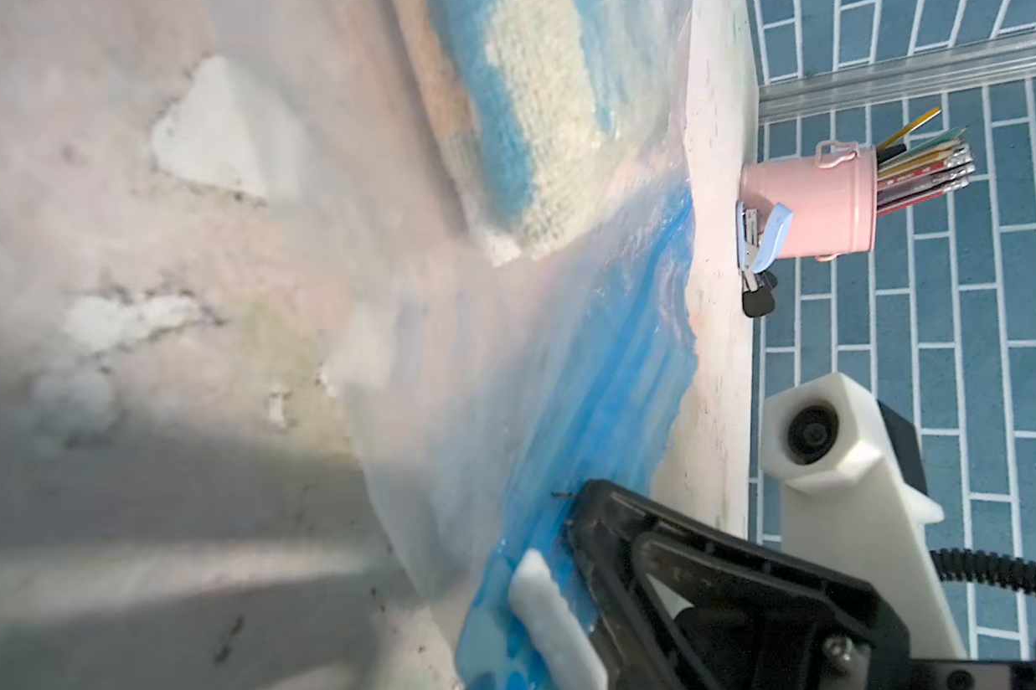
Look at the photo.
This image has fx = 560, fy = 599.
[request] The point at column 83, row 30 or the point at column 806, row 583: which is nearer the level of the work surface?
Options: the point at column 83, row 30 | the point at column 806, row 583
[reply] the point at column 83, row 30
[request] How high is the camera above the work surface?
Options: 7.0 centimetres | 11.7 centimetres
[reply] 7.0 centimetres
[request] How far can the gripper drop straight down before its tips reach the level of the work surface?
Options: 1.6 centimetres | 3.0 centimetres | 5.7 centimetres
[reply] 3.0 centimetres
